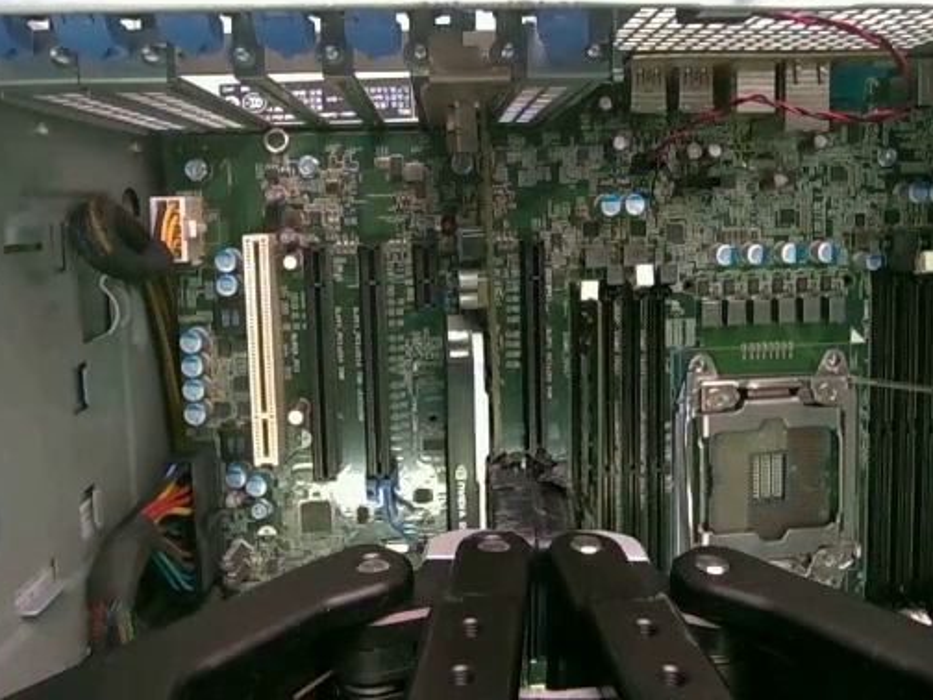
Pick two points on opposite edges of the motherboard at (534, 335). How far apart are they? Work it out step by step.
Actual size ≈ 27.4 cm
Edge pixels: (184, 331), (880, 339)
Size in pixels = √((880 − 184)² + (339 − 331)²) = 696 px
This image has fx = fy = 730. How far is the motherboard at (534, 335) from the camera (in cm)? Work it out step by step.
Depth = focal length × actual size / size in pixels = 730 × 27.4 / 696 = 28.7 cm
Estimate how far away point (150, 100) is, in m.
0.20
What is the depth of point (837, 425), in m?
0.29
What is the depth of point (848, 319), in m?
0.29
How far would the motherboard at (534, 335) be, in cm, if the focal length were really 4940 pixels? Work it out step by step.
Depth = focal length × actual size / size in pixels = 4940 × 27.4 / 696 = 194.5 cm
